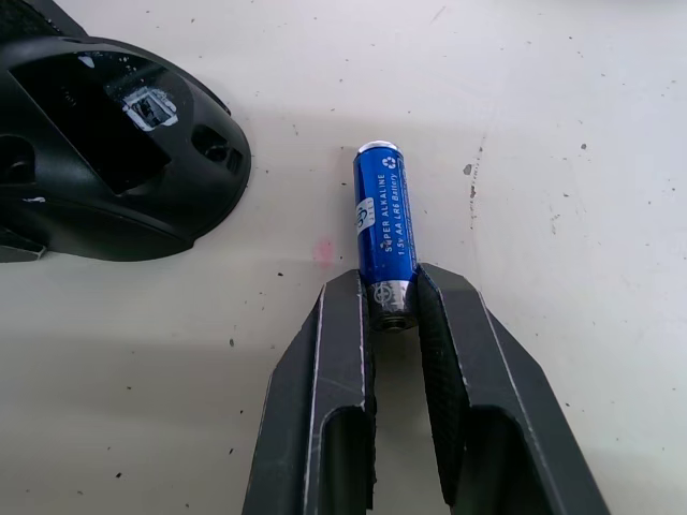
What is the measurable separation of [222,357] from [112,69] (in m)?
0.078

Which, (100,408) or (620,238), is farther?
(620,238)

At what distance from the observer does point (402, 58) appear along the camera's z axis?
14.4 centimetres

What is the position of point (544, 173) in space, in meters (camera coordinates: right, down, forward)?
(0.059, -0.023, 0.121)

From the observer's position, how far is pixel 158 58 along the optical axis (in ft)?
0.385

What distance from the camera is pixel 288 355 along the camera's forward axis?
0.070 metres

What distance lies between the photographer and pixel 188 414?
8.7 cm

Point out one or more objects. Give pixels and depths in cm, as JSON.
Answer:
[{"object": "battery", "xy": [384, 229], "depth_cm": 9.8}]

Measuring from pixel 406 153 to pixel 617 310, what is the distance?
69 mm

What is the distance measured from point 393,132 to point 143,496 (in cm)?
11.1

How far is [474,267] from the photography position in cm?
10.5

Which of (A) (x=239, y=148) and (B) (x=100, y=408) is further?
(A) (x=239, y=148)

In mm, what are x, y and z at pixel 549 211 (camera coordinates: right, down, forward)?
(57, -12, 114)

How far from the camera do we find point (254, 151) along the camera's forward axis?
12.3 cm

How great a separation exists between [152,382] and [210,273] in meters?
0.028

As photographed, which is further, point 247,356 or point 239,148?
point 239,148

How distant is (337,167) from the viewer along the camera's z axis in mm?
120

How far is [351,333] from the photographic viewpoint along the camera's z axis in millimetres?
71
